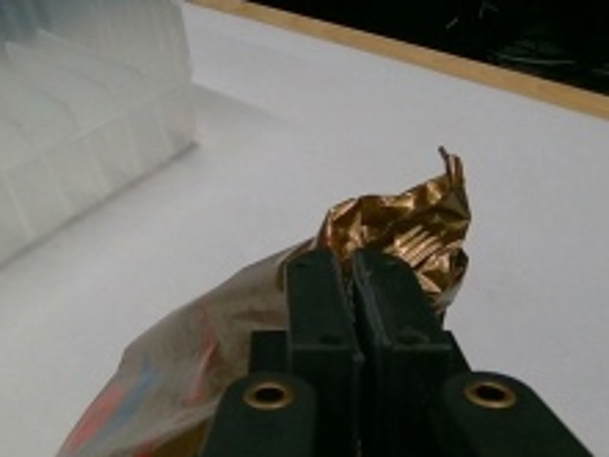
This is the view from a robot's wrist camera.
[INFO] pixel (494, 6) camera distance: 192.7 centimeters.
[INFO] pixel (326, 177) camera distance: 36.5 centimeters.
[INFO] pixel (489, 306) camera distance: 27.7 centimeters.
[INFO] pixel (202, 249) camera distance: 32.2 centimeters.
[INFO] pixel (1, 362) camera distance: 27.2 centimeters.
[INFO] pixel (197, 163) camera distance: 38.5 centimeters.
